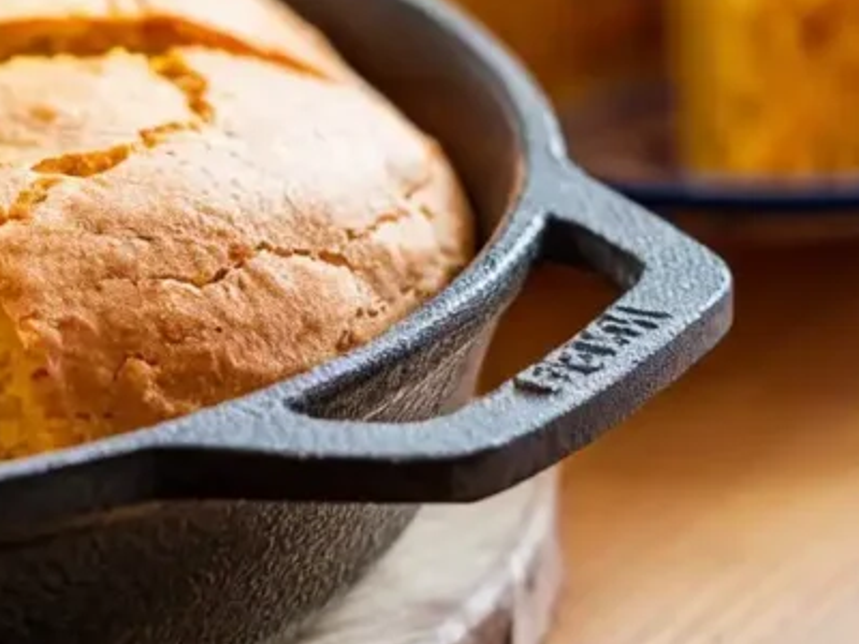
Measured from the camera, the skillet handle @ [510, 413] is 19.7 inches away.
